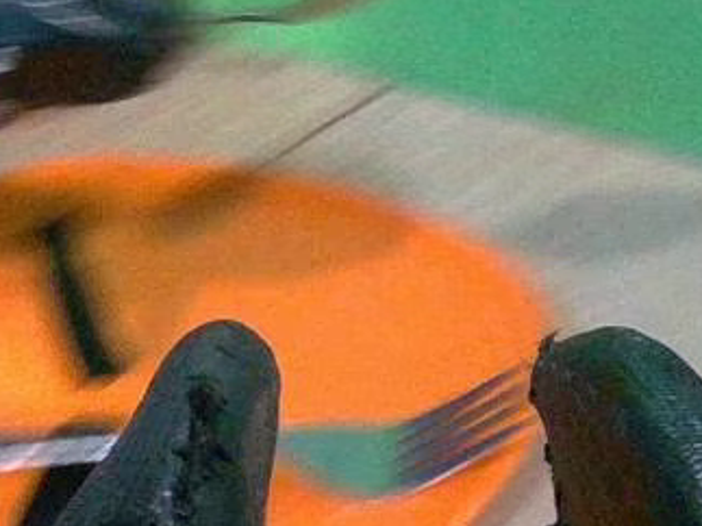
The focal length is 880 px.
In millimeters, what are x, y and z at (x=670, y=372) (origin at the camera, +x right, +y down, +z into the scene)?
(30, 10, 83)

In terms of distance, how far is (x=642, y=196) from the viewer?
341 millimetres

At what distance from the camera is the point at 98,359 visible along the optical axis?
0.280 metres

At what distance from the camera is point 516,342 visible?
10.29 inches

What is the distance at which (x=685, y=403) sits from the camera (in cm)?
7.7

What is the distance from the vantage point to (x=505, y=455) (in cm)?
23.3

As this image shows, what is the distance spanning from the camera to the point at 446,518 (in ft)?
0.714

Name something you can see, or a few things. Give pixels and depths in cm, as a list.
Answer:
- fork (392, 437): 23.6 cm

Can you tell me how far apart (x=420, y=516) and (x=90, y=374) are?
0.383 ft

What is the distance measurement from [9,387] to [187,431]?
0.218m

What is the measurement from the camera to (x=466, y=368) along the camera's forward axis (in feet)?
0.832

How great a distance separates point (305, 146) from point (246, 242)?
9.0cm

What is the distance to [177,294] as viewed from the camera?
11.99 inches

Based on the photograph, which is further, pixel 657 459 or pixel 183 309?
pixel 183 309

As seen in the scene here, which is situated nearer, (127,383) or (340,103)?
(127,383)

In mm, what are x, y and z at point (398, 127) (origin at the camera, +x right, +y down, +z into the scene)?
(22, -61, 405)

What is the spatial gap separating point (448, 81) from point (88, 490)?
0.353 meters

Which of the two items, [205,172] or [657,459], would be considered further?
[205,172]
